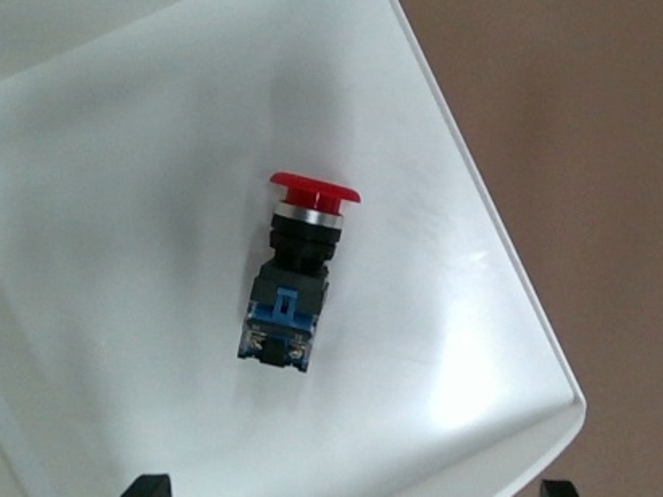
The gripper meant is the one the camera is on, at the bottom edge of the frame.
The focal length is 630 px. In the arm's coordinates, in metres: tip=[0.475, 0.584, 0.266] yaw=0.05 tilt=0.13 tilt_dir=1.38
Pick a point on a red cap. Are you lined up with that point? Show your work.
Red cap: at (310, 192)
Going straight down, the gripper lands at: (368, 393)
Error right in the picture ≈ -0.023 m
Error up in the picture ≈ 0.093 m
Picture right, in the arm's axes = (cos(yaw), sin(yaw)) = (cos(0.05), sin(0.05)) = (0.999, 0.050)
Picture up, in the arm's axes = (-sin(yaw), cos(yaw)) = (-0.050, 0.999)
Move = error right × picture right + error up × picture up = -0.023 × (0.999, 0.050) + 0.093 × (-0.050, 0.999) = (-0.028, 0.092) m
Goal = tip + move = (0.475, 0.584) + (-0.028, 0.092) = (0.447, 0.676) m
Length of the move = √((-0.028)² + 0.092²) = 0.096 m
Lined up (within 0.02 m)? 0.096 ≥ 0.02, so no
